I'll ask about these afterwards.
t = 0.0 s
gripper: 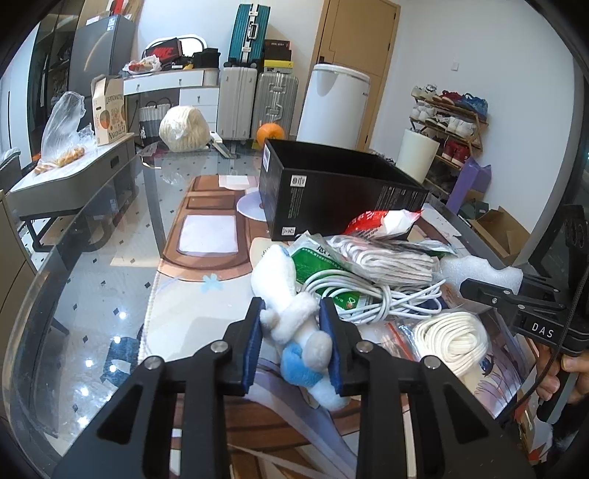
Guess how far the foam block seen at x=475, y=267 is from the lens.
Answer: It's roughly 157 millimetres from the lens.
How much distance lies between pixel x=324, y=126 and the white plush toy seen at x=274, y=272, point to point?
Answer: I'd say 401 millimetres.
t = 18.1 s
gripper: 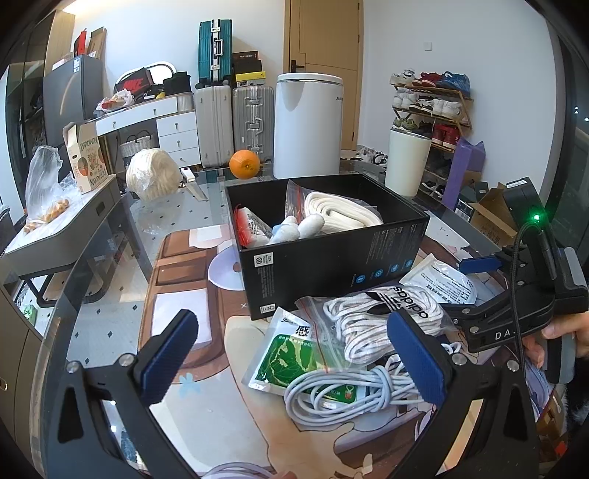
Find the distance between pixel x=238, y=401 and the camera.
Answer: Roughly 124 millimetres.
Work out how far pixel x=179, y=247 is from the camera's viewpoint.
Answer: The camera is 258 millimetres from pixel x=179, y=247.
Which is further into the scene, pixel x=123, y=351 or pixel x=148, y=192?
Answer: I'd go with pixel x=148, y=192.
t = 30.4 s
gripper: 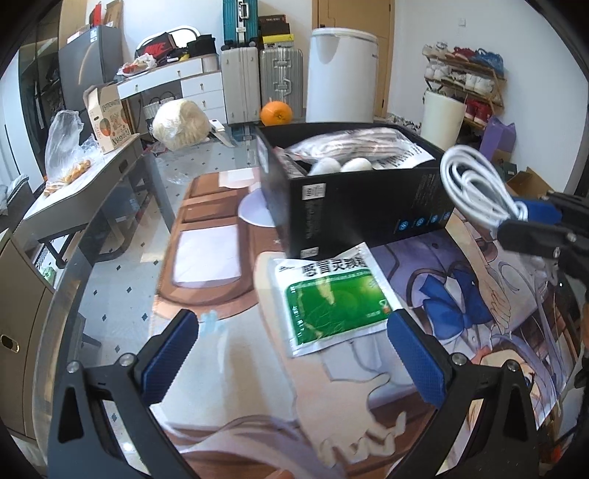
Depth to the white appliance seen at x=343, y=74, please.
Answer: Roughly 309 millimetres from the viewpoint.
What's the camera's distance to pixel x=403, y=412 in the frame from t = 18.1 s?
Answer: The camera is 112 millimetres from pixel x=403, y=412 in the frame from t = 18.1 s.
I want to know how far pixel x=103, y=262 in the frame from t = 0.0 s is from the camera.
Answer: 156 millimetres.
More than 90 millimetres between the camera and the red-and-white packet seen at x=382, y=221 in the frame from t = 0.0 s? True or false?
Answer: true
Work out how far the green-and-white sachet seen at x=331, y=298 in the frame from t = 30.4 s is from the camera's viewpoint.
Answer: It's 144 millimetres away.
